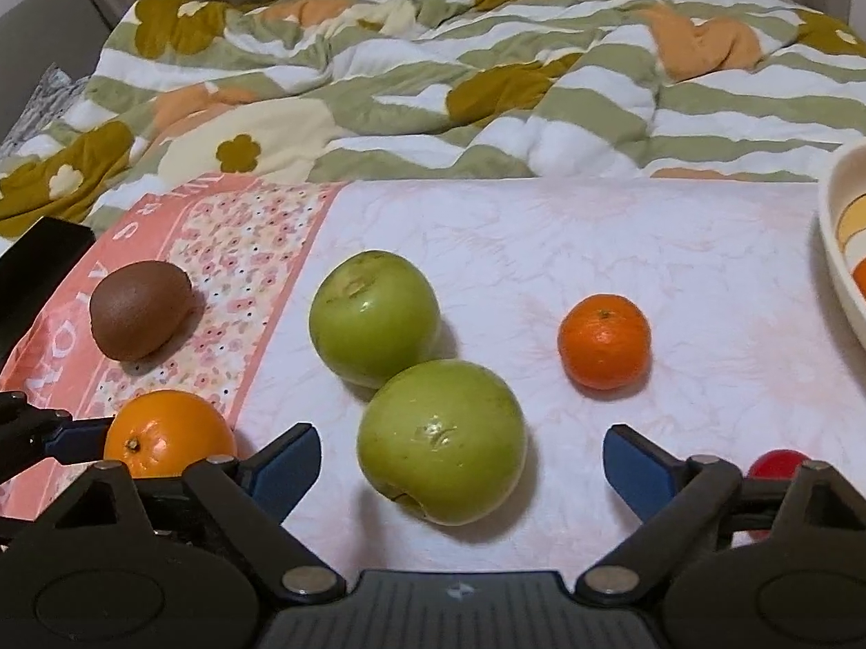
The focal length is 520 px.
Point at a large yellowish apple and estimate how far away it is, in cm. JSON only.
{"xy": [441, 446], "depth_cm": 14.4}
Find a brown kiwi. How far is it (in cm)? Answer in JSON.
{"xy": [139, 306], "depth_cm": 22.5}
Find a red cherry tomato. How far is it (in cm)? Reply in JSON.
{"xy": [775, 465], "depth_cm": 14.2}
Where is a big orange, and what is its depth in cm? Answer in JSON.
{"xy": [161, 431], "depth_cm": 16.0}
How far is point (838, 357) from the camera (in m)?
0.18
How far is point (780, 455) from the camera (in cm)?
14.3
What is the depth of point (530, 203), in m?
0.26
